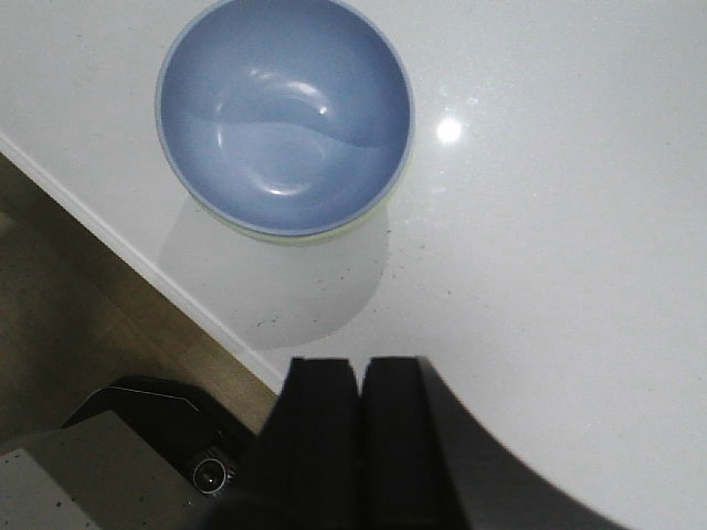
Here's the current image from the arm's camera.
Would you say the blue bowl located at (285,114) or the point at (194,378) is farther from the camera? The point at (194,378) is further.
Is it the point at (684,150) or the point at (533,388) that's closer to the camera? The point at (533,388) is in front.
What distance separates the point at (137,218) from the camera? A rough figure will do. 349 millimetres or so.
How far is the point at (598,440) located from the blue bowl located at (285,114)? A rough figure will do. Roughly 265 millimetres in a straight line.
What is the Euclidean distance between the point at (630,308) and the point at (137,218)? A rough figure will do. It comes to 309 millimetres.
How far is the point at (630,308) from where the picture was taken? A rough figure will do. 328 millimetres or so.
